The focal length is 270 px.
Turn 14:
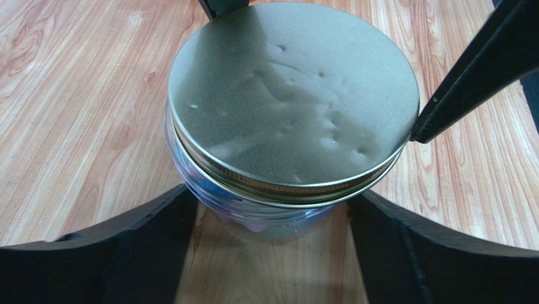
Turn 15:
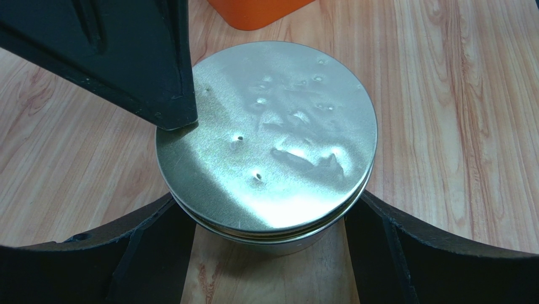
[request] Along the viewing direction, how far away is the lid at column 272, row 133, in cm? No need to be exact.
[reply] 10 centimetres.
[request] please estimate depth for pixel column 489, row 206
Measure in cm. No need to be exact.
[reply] 15 centimetres.
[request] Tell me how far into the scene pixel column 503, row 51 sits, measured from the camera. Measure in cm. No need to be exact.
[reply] 19 centimetres.
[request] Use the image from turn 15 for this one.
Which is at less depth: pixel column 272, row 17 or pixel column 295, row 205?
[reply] Pixel column 295, row 205.
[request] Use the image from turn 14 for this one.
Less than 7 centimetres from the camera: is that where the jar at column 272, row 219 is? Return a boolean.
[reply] False
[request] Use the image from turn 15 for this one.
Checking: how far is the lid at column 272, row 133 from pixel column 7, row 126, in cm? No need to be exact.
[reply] 21 centimetres.
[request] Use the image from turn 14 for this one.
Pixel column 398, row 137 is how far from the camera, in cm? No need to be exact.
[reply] 8 centimetres.
